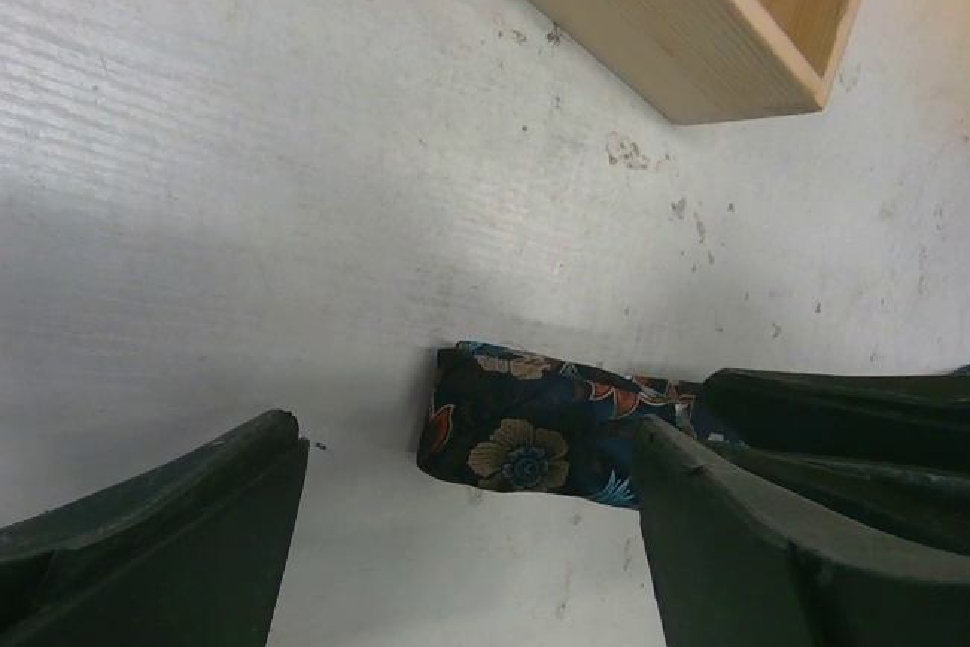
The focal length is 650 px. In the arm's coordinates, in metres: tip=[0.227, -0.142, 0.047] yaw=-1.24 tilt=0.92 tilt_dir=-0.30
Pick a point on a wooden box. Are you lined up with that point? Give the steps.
Wooden box: at (727, 52)
Going straight down, the gripper lands at: (381, 391)
Gap right in the image ≈ 0.085 m
Gap up in the image ≈ 0.093 m
Image right, in the arm's axes = (cos(yaw), sin(yaw)) = (cos(-1.24), sin(-1.24)) = (0.325, -0.946)
Image up, in the arm's axes = (-sin(yaw), cos(yaw)) = (0.946, 0.325)
Move = gap right · image right + gap up · image up = 0.085 · (0.325, -0.946) + 0.093 · (0.946, 0.325) = (0.116, -0.050) m
New position = tip + move = (0.227, -0.142) + (0.116, -0.050) = (0.343, -0.192) m
Length of the move = √(0.116² + (-0.050)²) = 0.126 m
Lined up (within 0.02 m)? 0.126 ≥ 0.02, so no
